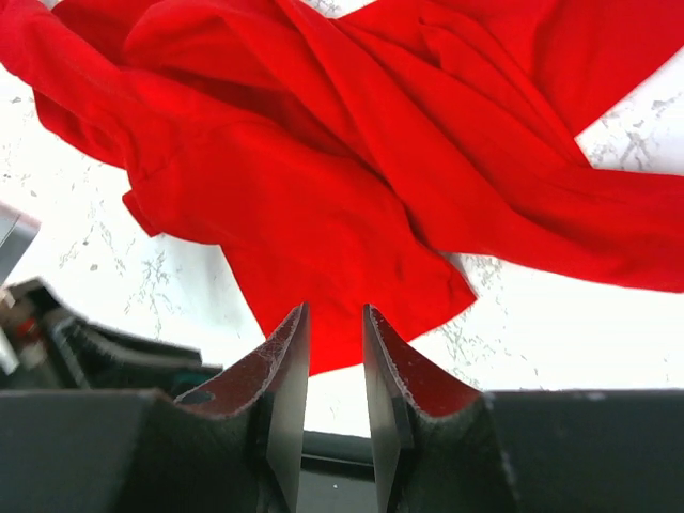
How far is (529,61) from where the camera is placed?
23.5 cm

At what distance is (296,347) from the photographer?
0.354 ft

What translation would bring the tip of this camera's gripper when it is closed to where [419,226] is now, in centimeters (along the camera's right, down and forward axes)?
(5.3, -4.1, 12.2)

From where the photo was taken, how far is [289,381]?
9.2 centimetres

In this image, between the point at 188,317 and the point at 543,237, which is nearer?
the point at 543,237

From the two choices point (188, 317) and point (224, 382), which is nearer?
point (224, 382)

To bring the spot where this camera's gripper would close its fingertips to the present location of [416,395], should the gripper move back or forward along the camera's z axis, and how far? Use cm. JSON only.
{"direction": "back", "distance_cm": 7.6}

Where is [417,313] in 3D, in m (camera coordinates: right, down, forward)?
(0.053, 0.038, 0.285)

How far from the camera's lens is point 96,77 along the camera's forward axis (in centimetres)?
27.4

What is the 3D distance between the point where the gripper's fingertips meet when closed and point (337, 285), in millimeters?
153

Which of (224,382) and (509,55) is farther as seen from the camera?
(509,55)

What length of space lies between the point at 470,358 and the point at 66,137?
392 mm

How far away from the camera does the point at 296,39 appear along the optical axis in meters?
0.264

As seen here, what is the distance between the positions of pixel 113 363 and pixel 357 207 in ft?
0.570

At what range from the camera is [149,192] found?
0.346 metres

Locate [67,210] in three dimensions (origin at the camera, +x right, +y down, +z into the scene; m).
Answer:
(-0.264, -0.046, 0.402)

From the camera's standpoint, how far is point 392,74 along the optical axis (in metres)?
0.259

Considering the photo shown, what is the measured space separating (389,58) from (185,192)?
0.620 ft

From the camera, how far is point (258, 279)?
0.328 meters

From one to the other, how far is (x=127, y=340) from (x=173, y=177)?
0.135 meters

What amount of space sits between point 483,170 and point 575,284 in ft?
0.290

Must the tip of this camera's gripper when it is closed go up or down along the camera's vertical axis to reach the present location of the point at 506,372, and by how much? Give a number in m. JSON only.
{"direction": "down", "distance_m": 0.055}

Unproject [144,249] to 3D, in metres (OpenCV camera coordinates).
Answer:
(-0.175, -0.007, 0.372)

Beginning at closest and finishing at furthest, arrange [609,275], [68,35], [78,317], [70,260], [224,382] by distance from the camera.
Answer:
[224,382] → [78,317] → [609,275] → [68,35] → [70,260]

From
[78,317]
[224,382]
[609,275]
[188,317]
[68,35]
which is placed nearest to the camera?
[224,382]

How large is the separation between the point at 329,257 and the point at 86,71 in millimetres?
205

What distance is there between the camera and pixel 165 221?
0.350m
